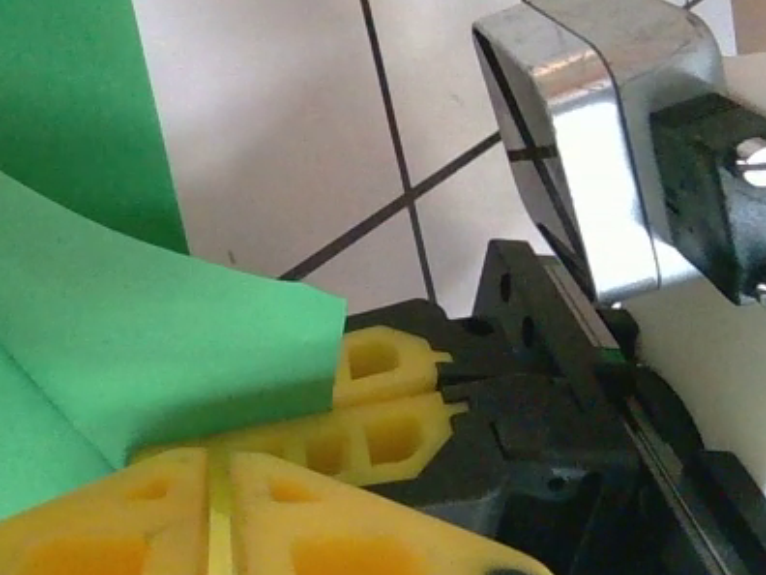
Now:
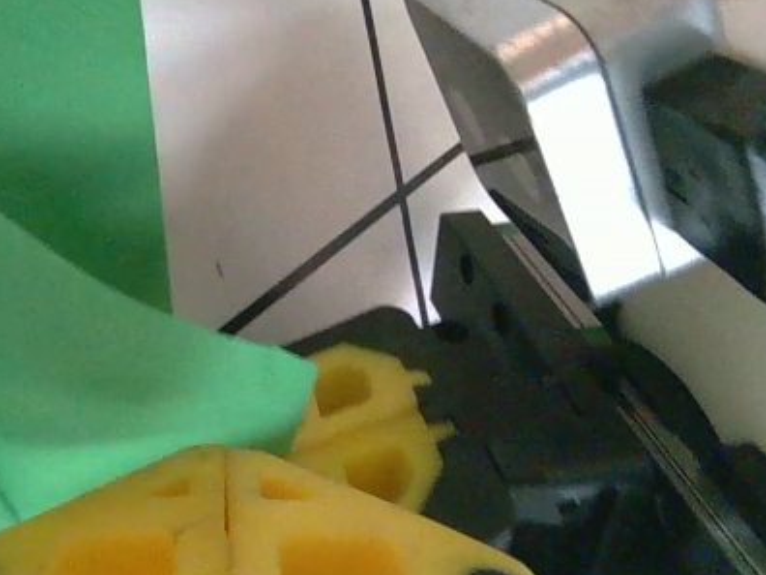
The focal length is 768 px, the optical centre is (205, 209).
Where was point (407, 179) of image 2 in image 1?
[414, 183]
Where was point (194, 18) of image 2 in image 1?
[206, 32]
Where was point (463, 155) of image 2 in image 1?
[473, 165]
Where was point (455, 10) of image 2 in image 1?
moved
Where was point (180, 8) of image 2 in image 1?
[193, 23]
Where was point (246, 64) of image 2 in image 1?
[255, 74]
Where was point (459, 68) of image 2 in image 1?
moved
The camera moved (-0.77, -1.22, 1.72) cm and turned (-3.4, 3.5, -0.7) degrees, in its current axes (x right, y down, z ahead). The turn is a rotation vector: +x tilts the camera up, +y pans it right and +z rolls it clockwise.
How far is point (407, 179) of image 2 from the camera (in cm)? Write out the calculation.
Same point in image 1: (414, 183)
Lens distortion: small
Without the rotation = (414, 183) rotated by (3.4, -3.5, 0.7) degrees = (366, 140)
Shift in x = 366 - 407 = -41 px
Pixels from centre = 366 - 205 = 161 px
Depth = (focal length · move right - pixels from centre · move ahead) / shift = (768 · (-0.77) - 161 · 1.72) / (-41) = (-591.36 - 276.92) / (-41) = -868.28 / (-41) = 21.2 cm
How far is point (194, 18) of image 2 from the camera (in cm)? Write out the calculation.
Same point in image 1: (206, 32)
Lens distortion: small
Without the rotation = (206, 32) rotated by (3.4, -3.5, 0.7) degrees = (161, -17)
Shift in y = -17 - 18 = -35 px
Pixels from centre = -17 - 209 = -226 px
Depth = (focal length · move down - pixels from centre · move ahead) / shift = (768 · (-1.22) - (-226) · 1.72) / (-35) = (-936.96 - (-388.72)) / (-35) = -548.24 / (-35) = 15.7 cm
